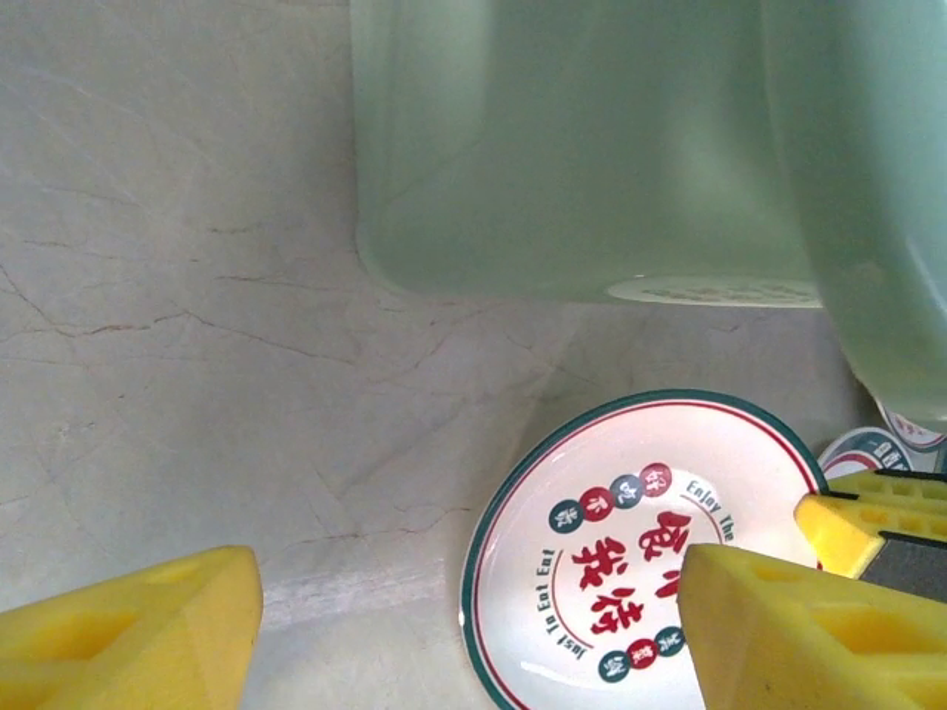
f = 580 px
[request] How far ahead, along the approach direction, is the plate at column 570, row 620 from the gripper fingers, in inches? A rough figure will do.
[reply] roughly 5in
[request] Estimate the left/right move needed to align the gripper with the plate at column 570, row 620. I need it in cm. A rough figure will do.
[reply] right: 5cm
